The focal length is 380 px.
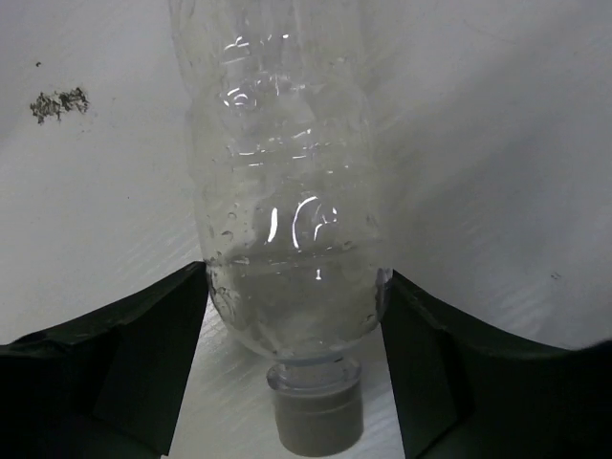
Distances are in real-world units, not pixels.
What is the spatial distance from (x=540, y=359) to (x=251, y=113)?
0.410 ft

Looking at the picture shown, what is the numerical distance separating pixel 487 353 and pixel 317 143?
0.104m

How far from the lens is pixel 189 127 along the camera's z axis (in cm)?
16.3

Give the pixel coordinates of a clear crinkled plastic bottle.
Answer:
(287, 191)

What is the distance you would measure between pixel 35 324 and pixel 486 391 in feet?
0.656

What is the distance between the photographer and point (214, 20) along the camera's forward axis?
0.155m

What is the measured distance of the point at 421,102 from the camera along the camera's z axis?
0.153 m

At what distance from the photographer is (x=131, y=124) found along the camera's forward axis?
6.65 inches

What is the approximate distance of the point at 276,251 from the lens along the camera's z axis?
5.12 inches

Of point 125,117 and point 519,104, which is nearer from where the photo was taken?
point 519,104

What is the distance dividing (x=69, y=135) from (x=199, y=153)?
0.068m

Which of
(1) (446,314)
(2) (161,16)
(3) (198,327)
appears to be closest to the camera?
(1) (446,314)

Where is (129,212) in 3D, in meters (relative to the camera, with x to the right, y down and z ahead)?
(-0.080, -0.009, 0.170)

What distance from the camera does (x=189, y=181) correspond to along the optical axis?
16.6 centimetres

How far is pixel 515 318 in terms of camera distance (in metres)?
0.150

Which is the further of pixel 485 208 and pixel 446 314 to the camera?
pixel 485 208

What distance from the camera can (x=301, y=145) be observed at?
0.480 feet

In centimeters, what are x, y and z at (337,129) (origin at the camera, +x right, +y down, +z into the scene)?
(1.3, -4.2, 15.1)
